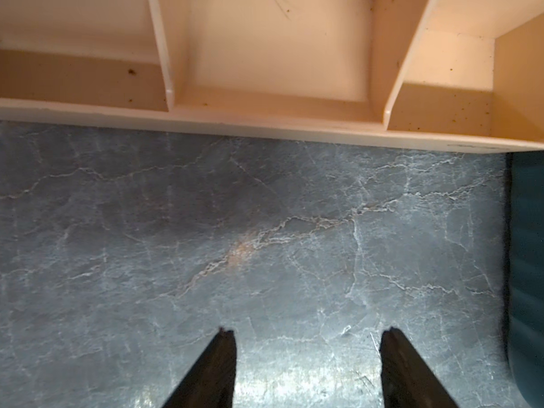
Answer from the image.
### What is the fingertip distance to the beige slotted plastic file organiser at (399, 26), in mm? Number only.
106

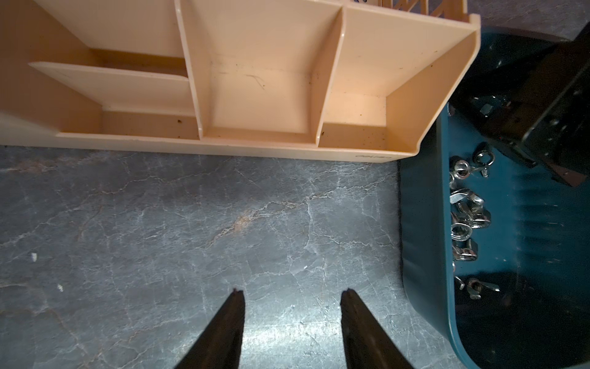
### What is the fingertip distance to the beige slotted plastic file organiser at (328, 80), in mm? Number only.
115

